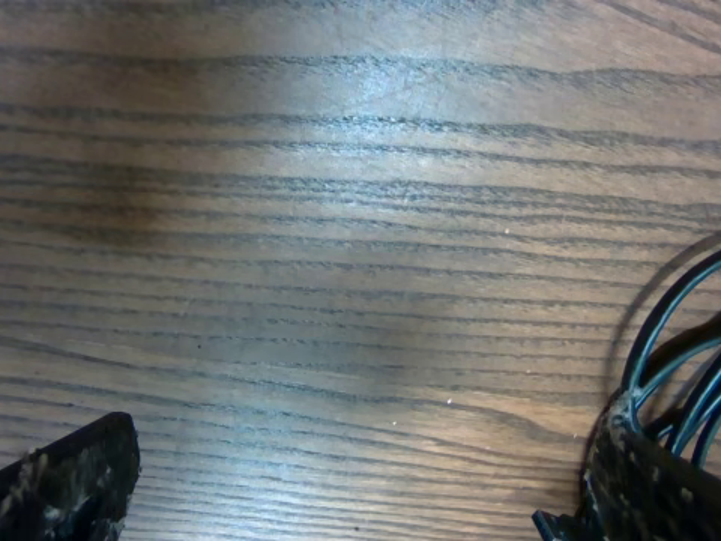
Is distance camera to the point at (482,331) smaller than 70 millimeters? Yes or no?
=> no
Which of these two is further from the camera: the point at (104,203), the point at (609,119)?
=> point at (609,119)
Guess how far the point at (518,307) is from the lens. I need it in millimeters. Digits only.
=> 155
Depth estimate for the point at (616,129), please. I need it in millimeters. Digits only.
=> 144
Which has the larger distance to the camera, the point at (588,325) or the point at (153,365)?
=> point at (588,325)
